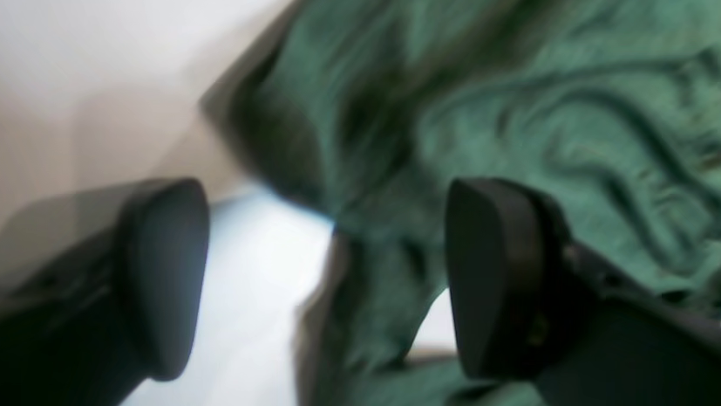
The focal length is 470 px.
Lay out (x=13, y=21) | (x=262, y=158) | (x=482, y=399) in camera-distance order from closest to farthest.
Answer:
(x=13, y=21) < (x=262, y=158) < (x=482, y=399)

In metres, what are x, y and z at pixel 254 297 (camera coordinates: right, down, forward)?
(-0.031, 0.027, 0.134)

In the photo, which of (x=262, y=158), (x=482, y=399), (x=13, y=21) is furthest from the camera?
(x=482, y=399)

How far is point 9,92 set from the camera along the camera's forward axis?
0.297 feet

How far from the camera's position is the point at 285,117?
128 mm

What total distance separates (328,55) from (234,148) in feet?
0.13

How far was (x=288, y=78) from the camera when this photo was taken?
12.8 centimetres

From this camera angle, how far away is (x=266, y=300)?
13.7 centimetres

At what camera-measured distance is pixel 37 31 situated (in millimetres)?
92

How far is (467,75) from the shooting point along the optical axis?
0.532 ft

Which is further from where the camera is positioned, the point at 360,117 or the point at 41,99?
the point at 360,117

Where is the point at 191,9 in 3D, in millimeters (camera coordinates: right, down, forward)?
(-39, -44, 109)

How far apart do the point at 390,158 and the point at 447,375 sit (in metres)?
0.10

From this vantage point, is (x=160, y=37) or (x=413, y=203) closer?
(x=160, y=37)

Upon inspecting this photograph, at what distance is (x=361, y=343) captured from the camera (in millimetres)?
158

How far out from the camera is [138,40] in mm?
104

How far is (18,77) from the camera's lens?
9.1cm

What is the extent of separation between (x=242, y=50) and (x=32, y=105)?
0.158ft

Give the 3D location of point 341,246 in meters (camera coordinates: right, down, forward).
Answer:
(-0.006, 0.014, 0.150)

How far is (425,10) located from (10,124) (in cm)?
11.9

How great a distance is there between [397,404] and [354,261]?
0.207ft

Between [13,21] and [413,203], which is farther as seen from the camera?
[413,203]

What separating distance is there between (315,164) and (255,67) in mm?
31
